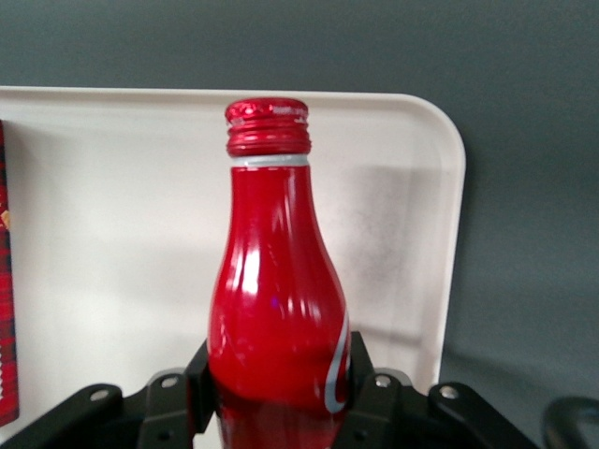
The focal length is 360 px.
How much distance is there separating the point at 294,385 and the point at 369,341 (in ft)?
0.292

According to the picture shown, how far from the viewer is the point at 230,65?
221 millimetres

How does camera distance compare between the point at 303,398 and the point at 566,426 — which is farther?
the point at 566,426

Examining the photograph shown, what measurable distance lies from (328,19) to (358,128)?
6.8 cm

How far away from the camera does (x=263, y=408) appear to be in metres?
0.117

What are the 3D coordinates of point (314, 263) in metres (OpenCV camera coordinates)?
(0.004, 0.013, 0.119)

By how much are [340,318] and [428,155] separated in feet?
0.362

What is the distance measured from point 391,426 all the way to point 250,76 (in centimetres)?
19.9

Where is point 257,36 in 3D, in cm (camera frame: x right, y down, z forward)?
(-2.8, -11.4, 21.7)

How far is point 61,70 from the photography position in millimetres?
253

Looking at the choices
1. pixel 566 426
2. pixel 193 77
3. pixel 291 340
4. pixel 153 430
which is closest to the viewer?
pixel 153 430

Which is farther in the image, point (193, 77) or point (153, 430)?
point (193, 77)

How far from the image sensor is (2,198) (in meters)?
0.249

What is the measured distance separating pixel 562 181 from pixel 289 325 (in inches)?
6.09

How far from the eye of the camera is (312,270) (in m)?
0.118

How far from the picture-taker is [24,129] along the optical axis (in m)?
0.254

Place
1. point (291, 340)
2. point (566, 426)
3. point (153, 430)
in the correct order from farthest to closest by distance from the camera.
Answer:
point (566, 426) → point (291, 340) → point (153, 430)

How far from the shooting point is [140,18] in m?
0.238

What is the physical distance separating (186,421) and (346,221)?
13.4 centimetres

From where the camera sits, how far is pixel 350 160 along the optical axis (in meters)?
0.200

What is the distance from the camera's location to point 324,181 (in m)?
0.203

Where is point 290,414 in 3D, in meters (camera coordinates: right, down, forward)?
(-0.004, 0.062, 0.117)

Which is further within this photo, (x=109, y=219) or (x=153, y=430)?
(x=109, y=219)
